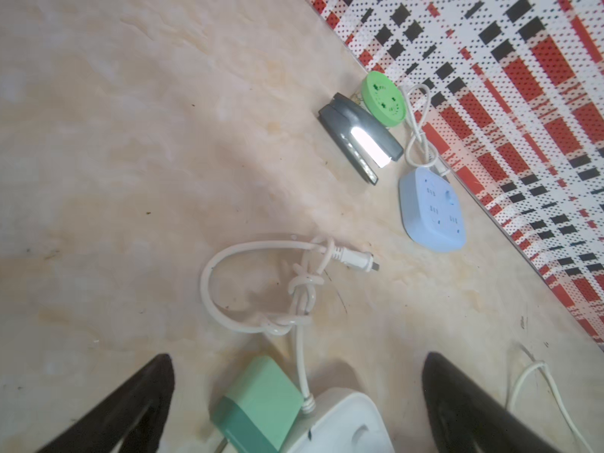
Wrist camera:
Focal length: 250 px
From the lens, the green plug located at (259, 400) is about 6 in away.
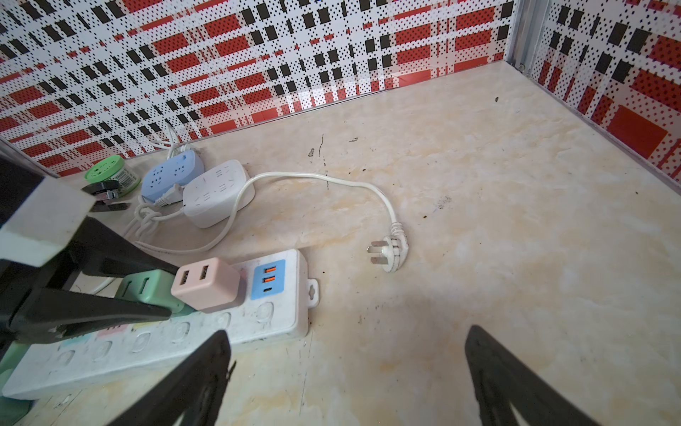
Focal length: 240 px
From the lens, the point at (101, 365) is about 9 in away.
